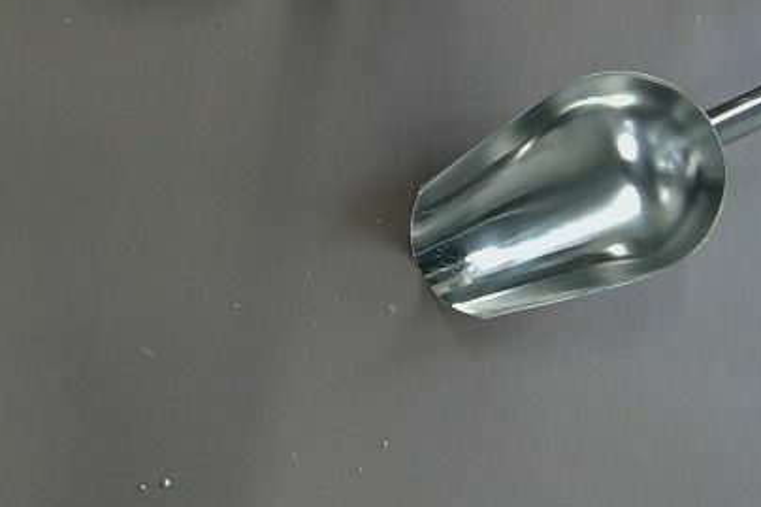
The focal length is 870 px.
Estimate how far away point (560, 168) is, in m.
0.419
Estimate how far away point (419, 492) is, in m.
0.408
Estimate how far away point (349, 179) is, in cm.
44.1
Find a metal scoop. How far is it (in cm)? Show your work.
Pixel: (586, 195)
Endpoints: (616, 75), (700, 243)
Apparent span = √((700 − 616)² + (243 − 75)²) = 188 px
Actual span ≈ 8.8 cm
Depth = focal length × actual span / apparent span = 870 × 8.8 / 188 = 40.7 cm
